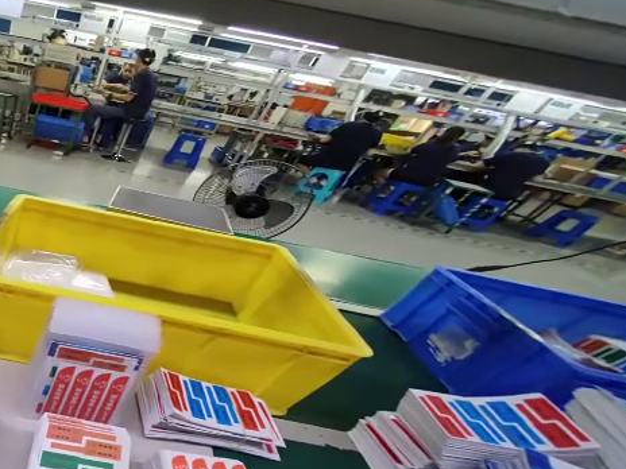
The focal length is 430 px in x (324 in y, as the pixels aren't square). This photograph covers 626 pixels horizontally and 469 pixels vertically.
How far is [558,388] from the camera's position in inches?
32.24

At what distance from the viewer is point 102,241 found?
723 millimetres

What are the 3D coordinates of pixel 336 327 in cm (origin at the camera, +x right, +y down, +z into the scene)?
(3.4, 14.6, 60.7)

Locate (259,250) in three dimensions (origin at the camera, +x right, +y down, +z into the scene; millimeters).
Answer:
(-71, 30, 821)

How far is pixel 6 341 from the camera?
0.416 metres

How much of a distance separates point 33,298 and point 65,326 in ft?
0.226

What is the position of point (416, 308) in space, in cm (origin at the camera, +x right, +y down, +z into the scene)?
(18.3, 19.2, 106.8)

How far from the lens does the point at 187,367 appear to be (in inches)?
20.41

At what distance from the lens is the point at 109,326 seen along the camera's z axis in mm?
396

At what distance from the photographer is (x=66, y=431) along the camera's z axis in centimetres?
32.8

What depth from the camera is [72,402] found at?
0.377 meters

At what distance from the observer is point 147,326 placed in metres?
0.422

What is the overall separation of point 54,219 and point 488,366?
2.457ft

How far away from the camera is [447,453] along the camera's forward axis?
587 mm
